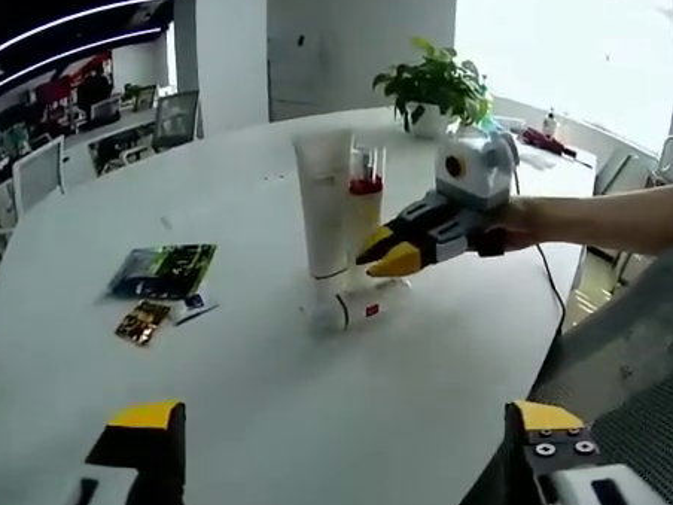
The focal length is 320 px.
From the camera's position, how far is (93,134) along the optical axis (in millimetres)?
1857

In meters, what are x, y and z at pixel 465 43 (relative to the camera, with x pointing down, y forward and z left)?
(-1.687, 1.957, -1.009)

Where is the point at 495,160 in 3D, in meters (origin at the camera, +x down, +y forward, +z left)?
(-0.091, 0.268, -0.152)

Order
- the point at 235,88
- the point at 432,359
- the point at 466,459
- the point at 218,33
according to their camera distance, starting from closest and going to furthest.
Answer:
the point at 466,459 < the point at 432,359 < the point at 218,33 < the point at 235,88

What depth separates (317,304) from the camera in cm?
35.3

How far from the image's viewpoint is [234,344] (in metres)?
0.30

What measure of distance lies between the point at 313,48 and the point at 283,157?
2889 mm

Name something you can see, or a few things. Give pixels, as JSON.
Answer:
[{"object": "clear bottle", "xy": [353, 307]}]

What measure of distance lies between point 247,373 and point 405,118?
951mm

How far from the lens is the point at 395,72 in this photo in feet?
3.14

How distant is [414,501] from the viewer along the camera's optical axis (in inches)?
6.85

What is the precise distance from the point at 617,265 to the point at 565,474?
250.0cm

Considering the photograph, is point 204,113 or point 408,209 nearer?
point 408,209

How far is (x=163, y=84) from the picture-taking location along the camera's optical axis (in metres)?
4.81

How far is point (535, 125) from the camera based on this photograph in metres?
1.85

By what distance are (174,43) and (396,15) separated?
2167mm

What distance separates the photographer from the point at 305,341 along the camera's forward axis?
0.31m

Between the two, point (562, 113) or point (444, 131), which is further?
point (562, 113)
